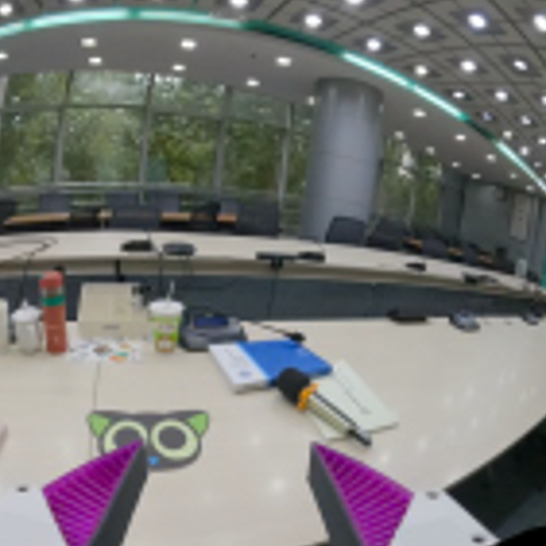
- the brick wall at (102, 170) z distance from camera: Brick wall not found
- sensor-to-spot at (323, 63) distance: 3.7m
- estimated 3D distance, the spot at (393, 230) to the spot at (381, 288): 1.9m
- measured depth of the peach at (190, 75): Not visible
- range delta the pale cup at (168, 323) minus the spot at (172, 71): -3.4m
